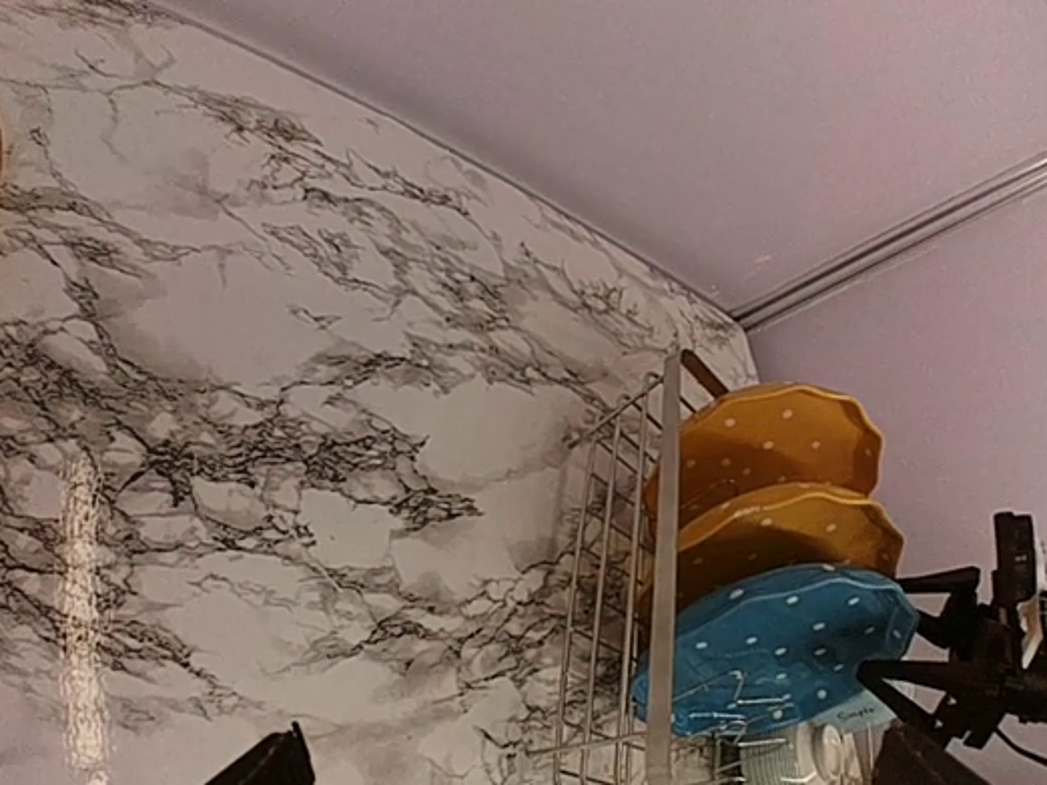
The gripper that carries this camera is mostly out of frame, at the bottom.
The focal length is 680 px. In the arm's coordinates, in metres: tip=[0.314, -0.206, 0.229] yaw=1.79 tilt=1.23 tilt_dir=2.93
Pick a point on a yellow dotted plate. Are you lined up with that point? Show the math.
Yellow dotted plate: pixel (761, 436)
Going straight down, the gripper lands at: (170, 768)
Gap right in the image ≈ 0.313 m
Gap up in the image ≈ 0.261 m
Image right, in the arm's axes = (cos(yaw), sin(yaw)) = (cos(1.79), sin(1.79)) = (-0.217, 0.976)
Image up, in the arm's axes = (-sin(yaw), cos(yaw)) = (-0.976, -0.217)
Move = gap right × image right + gap up × image up = 0.313 × (-0.217, 0.976) + 0.261 × (-0.976, -0.217) = (-0.323, 0.249) m
Target = tip + move = (0.314, -0.206) + (-0.323, 0.249) = (-0.009, 0.043) m
Length of the move = √((-0.323)² + 0.249²) = 0.408 m
Lined up (within 0.02 m)? 0.408 ≥ 0.02, so no
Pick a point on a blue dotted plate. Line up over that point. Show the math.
Blue dotted plate: pixel (769, 651)
Going straight down, the gripper lands at: (170, 768)
Gap right in the image ≈ 0.303 m
Gap up in the image ≈ 0.100 m
Image right, in the arm's axes = (cos(yaw), sin(yaw)) = (cos(1.79), sin(1.79)) = (-0.217, 0.976)
Image up, in the arm's axes = (-sin(yaw), cos(yaw)) = (-0.976, -0.217)
Move = gap right × image right + gap up × image up = 0.303 × (-0.217, 0.976) + 0.100 × (-0.976, -0.217) = (-0.163, 0.274) m
Target = tip + move = (0.314, -0.206) + (-0.163, 0.274) = (0.151, 0.068) m
Length of the move = √((-0.163)² + 0.274²) = 0.319 m
Lined up before moving (within 0.02 m)? 0.319 ≥ 0.02, so no
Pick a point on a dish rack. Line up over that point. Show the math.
Dish rack: pixel (614, 757)
Going straight down, the gripper lands at: (170, 768)
Gap right in the image ≈ 0.284 m
Gap up in the image ≈ 0.044 m
Image right, in the arm's axes = (cos(yaw), sin(yaw)) = (cos(1.79), sin(1.79)) = (-0.217, 0.976)
Image up, in the arm's axes = (-sin(yaw), cos(yaw)) = (-0.976, -0.217)
Move = gap right × image right + gap up × image up = 0.284 × (-0.217, 0.976) + 0.044 × (-0.976, -0.217) = (-0.105, 0.268) m
Target = tip + move = (0.314, -0.206) + (-0.105, 0.268) = (0.209, 0.062) m
Length of the move = √((-0.105)² + 0.268²) = 0.288 m
Lined up before moving (within 0.02 m)? 0.288 ≥ 0.02, so no
